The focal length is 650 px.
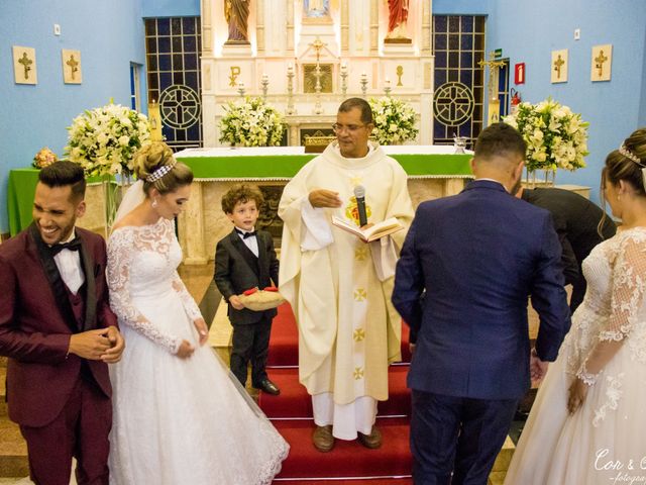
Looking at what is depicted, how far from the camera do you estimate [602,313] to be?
2.87 metres

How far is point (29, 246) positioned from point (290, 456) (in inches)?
75.2

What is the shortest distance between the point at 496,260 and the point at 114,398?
1.76 m

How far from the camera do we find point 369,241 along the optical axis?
3352 mm

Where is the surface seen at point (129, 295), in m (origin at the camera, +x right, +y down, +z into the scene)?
(-0.86, 0.23, 2.89)

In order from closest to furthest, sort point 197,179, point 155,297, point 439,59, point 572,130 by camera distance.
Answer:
point 155,297 → point 572,130 → point 197,179 → point 439,59

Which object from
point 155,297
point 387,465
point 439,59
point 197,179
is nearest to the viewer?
point 155,297

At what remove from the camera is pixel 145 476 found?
291cm

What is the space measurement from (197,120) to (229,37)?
1.90m

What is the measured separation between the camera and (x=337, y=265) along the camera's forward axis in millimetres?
3590

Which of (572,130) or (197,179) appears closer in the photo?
(572,130)

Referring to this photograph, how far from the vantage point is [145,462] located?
290 cm

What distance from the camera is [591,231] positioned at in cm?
378

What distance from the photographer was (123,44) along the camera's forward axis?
12.2 metres

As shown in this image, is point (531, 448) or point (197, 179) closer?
point (531, 448)

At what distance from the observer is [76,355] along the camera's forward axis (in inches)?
103

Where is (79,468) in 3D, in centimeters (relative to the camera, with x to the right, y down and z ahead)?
(-104, 96, 278)

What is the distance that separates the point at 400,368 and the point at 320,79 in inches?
346

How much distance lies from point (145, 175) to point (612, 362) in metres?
2.18

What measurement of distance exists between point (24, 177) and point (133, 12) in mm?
6064

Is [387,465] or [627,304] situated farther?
[387,465]

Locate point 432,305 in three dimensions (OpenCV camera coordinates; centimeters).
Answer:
(44, 25, 262)

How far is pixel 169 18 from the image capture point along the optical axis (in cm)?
1330
